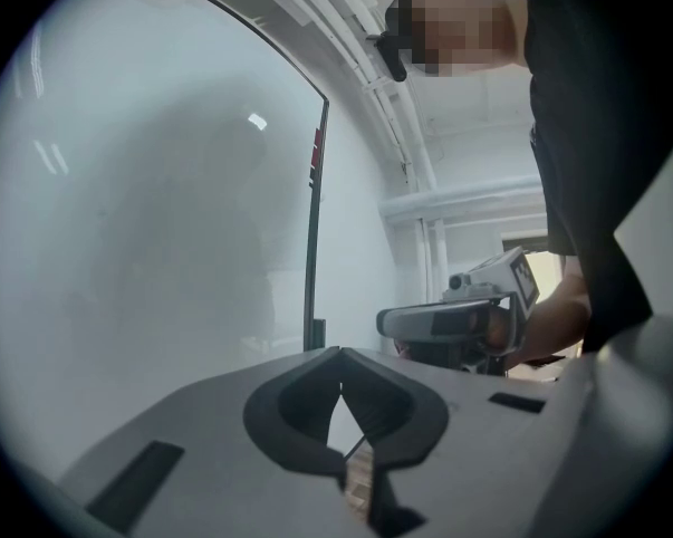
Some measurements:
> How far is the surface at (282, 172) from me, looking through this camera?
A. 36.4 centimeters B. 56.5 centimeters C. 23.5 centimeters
C.
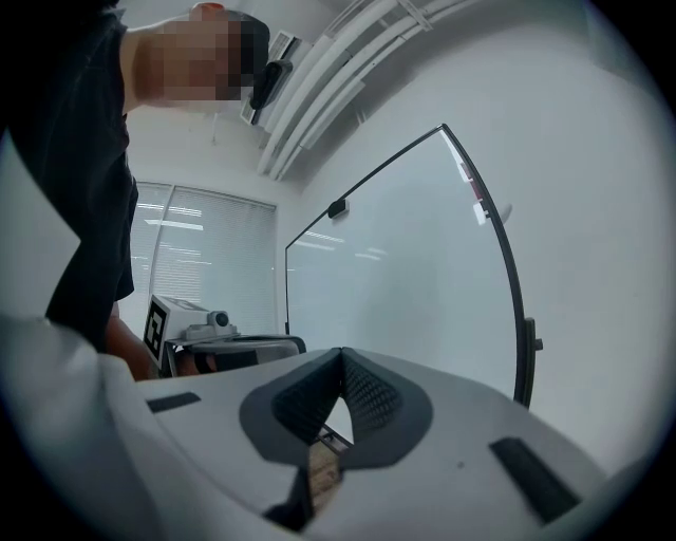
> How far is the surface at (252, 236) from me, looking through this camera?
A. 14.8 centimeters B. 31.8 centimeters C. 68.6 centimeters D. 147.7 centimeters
D.
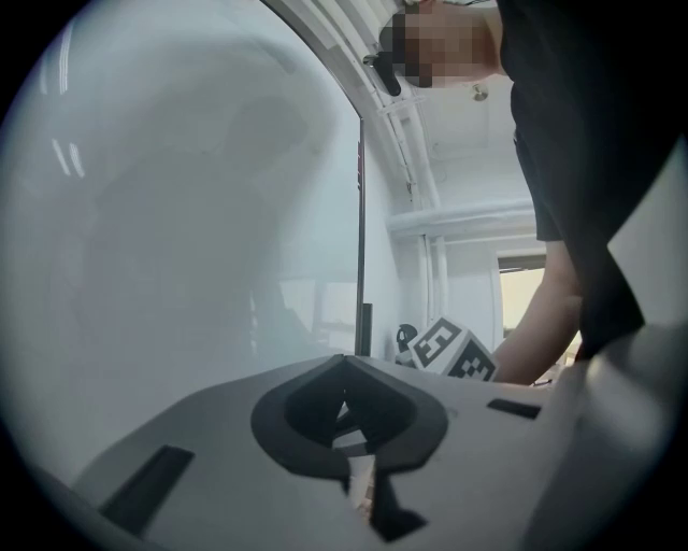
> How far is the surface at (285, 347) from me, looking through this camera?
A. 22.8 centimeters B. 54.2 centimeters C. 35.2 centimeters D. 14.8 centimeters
D.
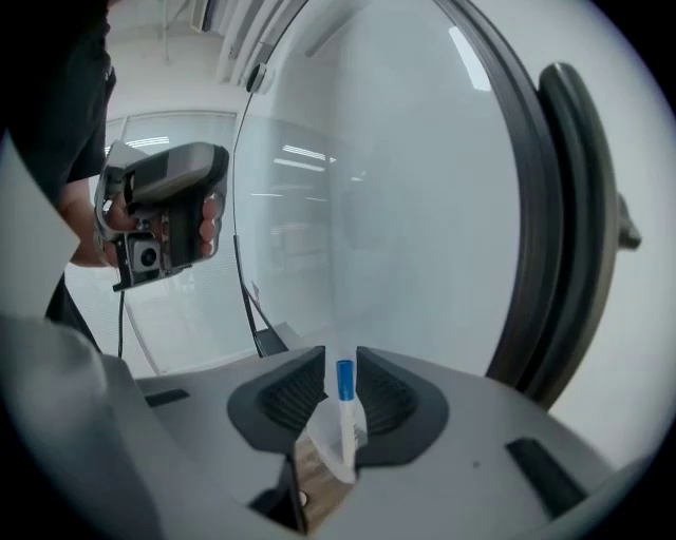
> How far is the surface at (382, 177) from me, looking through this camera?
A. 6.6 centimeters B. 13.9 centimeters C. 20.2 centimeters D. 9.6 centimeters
D.
